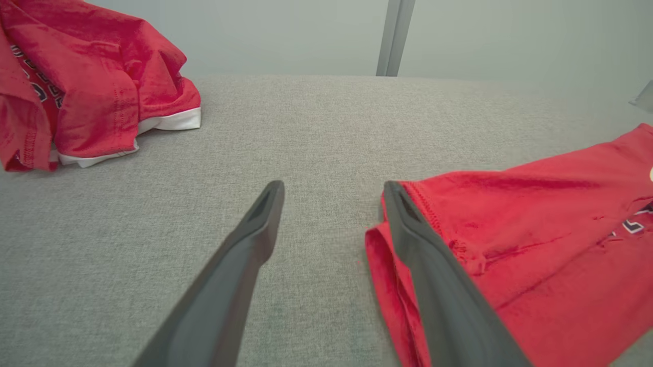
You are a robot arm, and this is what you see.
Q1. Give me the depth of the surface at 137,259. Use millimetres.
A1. Along the camera's viewing axis, the surface at 137,259 is 159 millimetres out.

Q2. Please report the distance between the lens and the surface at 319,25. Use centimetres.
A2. In this image, the depth of the surface at 319,25 is roughly 62.4 centimetres.

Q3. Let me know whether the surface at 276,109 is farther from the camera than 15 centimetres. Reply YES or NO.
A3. YES

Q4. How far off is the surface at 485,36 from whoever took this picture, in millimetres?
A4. The distance between the lens and the surface at 485,36 is 711 millimetres.

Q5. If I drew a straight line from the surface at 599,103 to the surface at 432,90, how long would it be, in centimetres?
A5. The surface at 599,103 and the surface at 432,90 are 29.4 centimetres apart.

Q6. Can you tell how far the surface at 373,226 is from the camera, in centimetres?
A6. Along the camera's viewing axis, the surface at 373,226 is 18.6 centimetres out.

